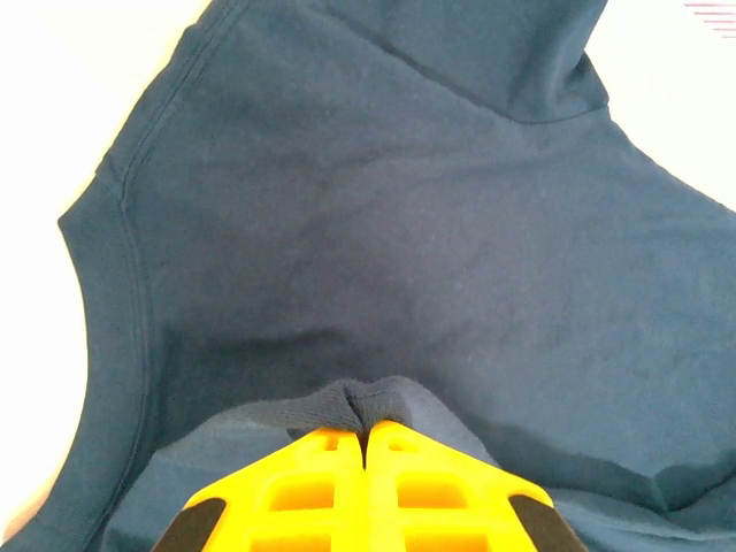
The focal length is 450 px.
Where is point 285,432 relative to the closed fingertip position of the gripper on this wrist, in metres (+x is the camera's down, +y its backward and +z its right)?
(0.000, -0.010, -0.018)

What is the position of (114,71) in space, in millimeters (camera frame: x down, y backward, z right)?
(-82, -178, -98)

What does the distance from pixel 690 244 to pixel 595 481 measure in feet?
0.622

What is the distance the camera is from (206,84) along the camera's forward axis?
192 millimetres

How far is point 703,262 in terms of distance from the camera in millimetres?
344

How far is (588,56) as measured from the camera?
274 millimetres

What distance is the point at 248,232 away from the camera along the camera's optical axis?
206mm

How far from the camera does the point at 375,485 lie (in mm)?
66

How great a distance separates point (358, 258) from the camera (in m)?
0.229

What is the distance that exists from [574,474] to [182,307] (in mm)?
283

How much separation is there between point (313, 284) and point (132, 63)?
120 millimetres

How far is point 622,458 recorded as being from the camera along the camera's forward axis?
33.1cm

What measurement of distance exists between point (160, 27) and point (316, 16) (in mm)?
69

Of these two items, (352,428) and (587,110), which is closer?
(352,428)

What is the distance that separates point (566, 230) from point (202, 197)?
8.54 inches

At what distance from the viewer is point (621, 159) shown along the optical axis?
29.7cm

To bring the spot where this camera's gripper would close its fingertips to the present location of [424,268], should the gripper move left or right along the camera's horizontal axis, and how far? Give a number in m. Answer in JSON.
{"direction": "right", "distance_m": 0.034}

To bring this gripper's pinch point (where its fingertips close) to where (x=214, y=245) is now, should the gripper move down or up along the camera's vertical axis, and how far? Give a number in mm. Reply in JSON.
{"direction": "up", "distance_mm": 49}

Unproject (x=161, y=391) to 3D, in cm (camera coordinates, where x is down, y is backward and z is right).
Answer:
(5.0, -19.8, -8.8)

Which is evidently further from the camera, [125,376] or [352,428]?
[125,376]

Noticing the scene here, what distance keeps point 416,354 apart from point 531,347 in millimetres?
84

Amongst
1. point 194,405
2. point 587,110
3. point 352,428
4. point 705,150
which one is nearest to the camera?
point 352,428

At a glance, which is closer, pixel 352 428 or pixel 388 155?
pixel 352 428

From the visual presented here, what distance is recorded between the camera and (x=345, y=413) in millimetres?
96

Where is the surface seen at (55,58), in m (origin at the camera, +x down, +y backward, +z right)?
(-0.084, -0.170, -0.116)

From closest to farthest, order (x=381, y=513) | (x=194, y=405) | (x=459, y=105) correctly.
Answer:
(x=381, y=513) → (x=194, y=405) → (x=459, y=105)

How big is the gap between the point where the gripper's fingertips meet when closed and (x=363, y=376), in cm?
14.6
